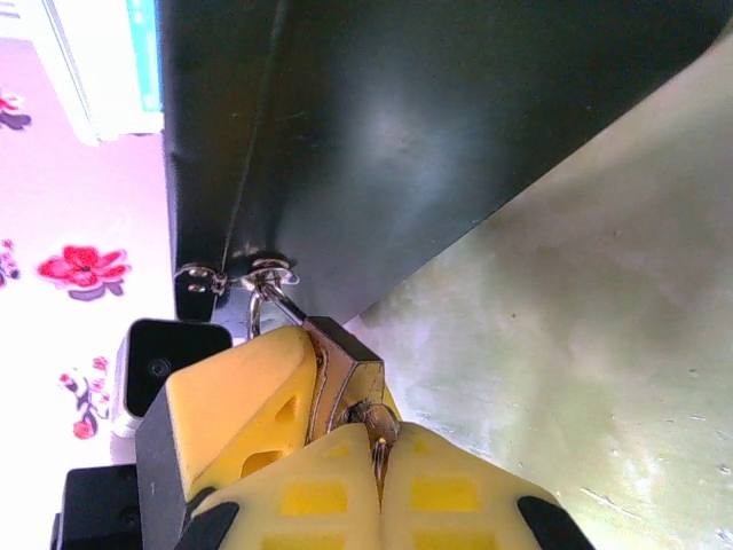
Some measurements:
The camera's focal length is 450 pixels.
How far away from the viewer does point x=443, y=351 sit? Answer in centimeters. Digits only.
17.8
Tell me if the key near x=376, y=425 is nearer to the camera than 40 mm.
nope
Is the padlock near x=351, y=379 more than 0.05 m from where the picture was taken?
yep
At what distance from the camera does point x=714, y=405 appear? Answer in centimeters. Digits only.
8.8
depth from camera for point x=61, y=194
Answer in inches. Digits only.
26.4
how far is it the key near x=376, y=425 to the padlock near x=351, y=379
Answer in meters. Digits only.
0.010
